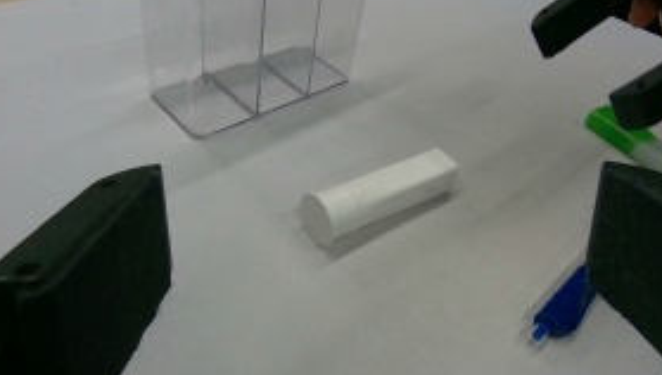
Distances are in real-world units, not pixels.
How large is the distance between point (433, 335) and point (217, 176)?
13.7cm

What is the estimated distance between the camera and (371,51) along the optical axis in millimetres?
406

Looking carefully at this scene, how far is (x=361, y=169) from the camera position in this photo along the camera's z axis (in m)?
0.30

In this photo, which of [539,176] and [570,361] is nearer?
[570,361]

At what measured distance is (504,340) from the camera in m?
0.23

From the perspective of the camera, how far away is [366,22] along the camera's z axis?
44.1 cm

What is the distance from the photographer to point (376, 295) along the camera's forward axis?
23.6 centimetres

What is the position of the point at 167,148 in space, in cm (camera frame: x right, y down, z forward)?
(-9.2, -2.2, 28.9)

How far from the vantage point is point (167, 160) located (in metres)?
0.28

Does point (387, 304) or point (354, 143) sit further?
point (354, 143)

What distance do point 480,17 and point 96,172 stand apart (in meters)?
0.37

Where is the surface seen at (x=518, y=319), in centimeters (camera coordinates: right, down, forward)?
(8.5, 6.0, 23.7)

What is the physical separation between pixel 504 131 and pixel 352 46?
0.12 m

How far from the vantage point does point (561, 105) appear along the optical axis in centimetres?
38.3

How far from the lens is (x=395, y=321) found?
0.23 meters

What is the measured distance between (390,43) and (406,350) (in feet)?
0.90

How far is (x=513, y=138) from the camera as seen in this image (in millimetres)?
341

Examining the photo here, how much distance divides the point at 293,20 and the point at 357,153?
0.281 ft

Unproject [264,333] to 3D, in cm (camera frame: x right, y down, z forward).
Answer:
(-2.7, 5.9, 21.5)

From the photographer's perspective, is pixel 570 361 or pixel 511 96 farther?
pixel 511 96

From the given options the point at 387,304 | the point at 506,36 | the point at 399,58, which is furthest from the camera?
the point at 506,36

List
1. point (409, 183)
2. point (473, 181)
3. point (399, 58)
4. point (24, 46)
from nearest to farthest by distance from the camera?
point (409, 183) → point (473, 181) → point (24, 46) → point (399, 58)

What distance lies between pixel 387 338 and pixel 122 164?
0.16 m
